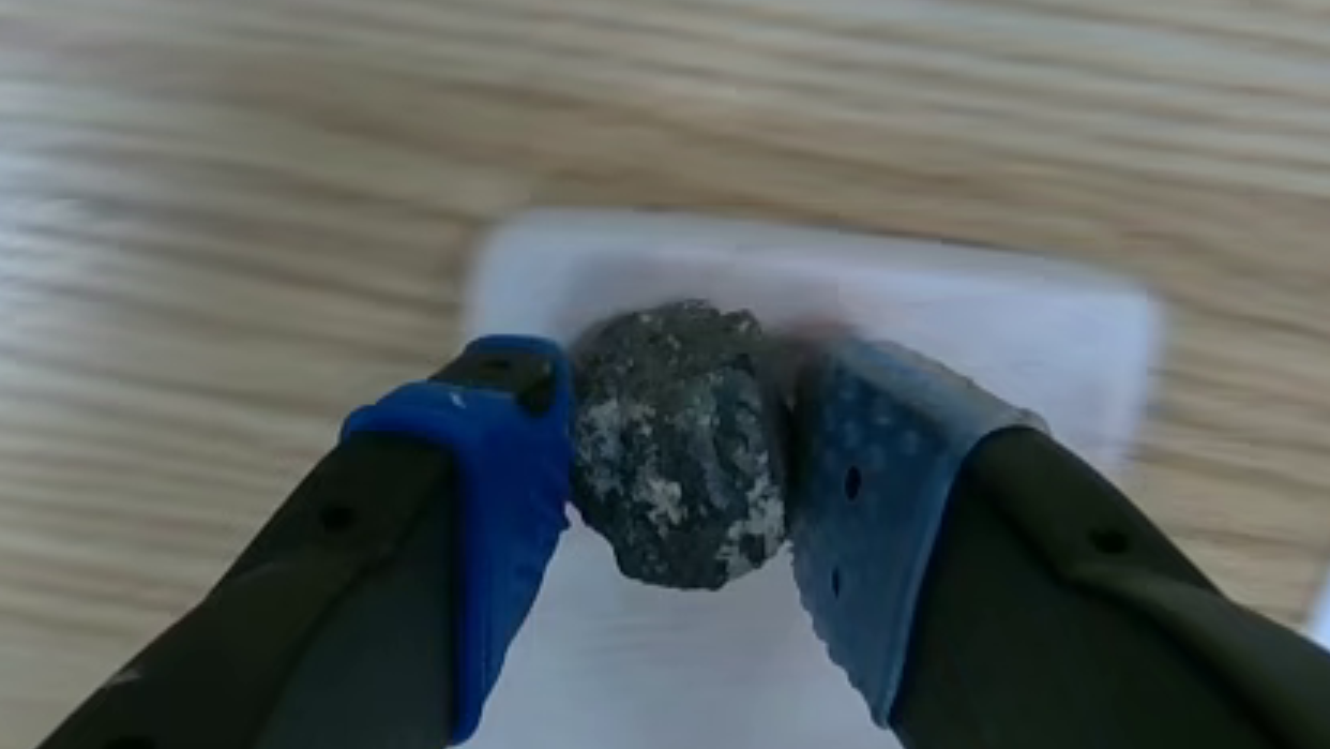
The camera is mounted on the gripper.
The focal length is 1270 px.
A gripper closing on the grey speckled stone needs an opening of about 2.2 cm.
